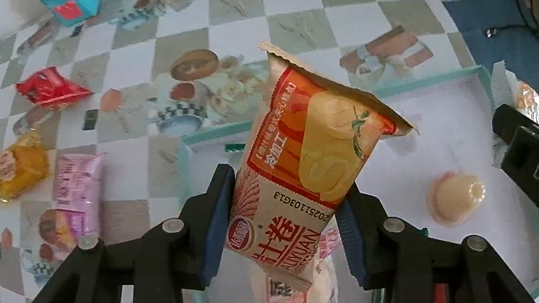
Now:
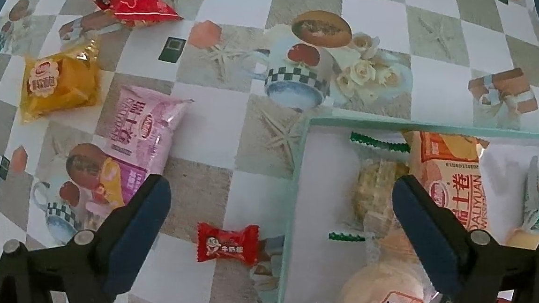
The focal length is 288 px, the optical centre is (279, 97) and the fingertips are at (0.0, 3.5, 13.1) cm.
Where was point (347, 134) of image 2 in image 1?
[220, 146]
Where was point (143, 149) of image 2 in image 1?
[77, 197]
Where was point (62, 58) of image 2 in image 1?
[15, 147]
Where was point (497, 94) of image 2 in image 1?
[375, 59]
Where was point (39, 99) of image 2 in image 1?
[7, 184]
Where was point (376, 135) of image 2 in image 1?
[242, 139]
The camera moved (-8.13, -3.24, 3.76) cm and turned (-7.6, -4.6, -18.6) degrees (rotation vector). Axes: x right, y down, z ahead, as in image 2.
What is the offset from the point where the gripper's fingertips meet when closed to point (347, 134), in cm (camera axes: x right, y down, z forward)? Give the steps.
Same point in image 1: (220, 146)
Lens distortion: small
With the camera's turn undone = (220, 146) rotated by (7.6, 4.6, 18.6) degrees = (238, 90)
Disparity in x = 238 - 347 = -109 px
Pixels from centre = 238 - 279 = -41 px
Depth = (focal length * move right - pixels from centre * move ahead) / disparity = (288 * (-8.13) - (-41) * 3.76) / (-109) = (-2341.44 - (-154.16)) / (-109) = -2187.28 / (-109) = 20.1 cm
Right of the camera ~ 4.9 cm
Down from the camera ~ 2.6 cm
From the fingertips = (right, down, depth) - fingertips = (4.9, 2.6, 20.1) - (0.0, 3.5, 13.1) = (4.9, -0.9, 7.0) cm
If I closed now, would that point be between the fingertips? no
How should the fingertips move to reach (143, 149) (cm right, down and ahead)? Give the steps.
Same point in image 1: (77, 197)
Lens distortion: too large to triangulate
Depth ~ 17.6 cm
Right of the camera ~ -9.2 cm
Down from the camera ~ 3.4 cm
From the fingertips = (right, down, depth) - fingertips = (-9.2, 3.4, 17.6) - (0.0, 3.5, 13.1) = (-9.2, -0.1, 4.5) cm
If I closed now, would that point be between the fingertips? no
